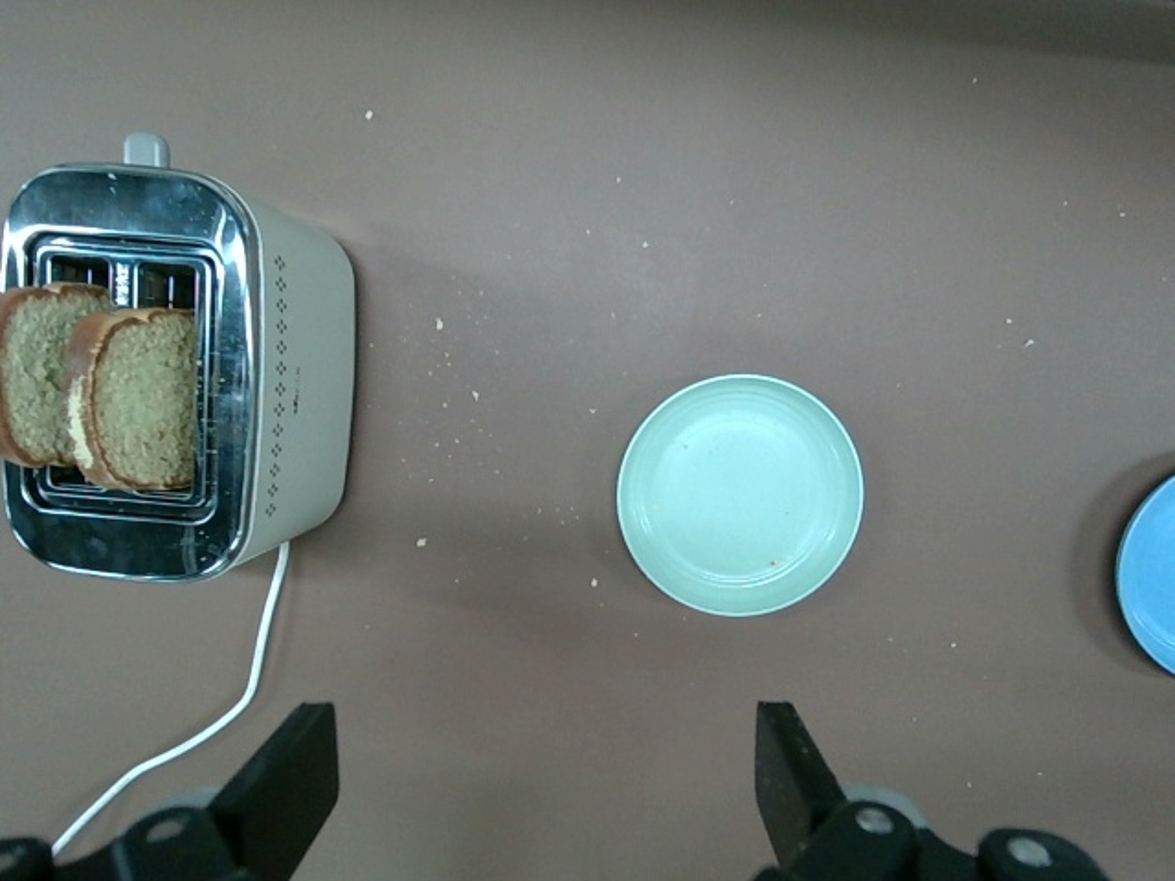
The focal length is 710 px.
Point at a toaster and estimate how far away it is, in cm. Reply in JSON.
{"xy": [156, 234], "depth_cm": 40.8}
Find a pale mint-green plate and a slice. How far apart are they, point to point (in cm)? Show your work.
Pale mint-green plate: at (740, 490), depth ≈ 58.9 cm
Slice: at (133, 356), depth ≈ 39.3 cm
Offset across the image ≈ 38.8 cm
Depth offset = 58.9 − 39.3 = 19.6 cm
Straight-line distance = √(offset across the image² + depth offset²) = √(38.8² + 19.6²) = 43.5 cm
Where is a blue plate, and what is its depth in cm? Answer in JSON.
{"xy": [1148, 546], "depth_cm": 57.8}
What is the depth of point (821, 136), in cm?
56.6
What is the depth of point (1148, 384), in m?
0.577
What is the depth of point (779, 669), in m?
0.610
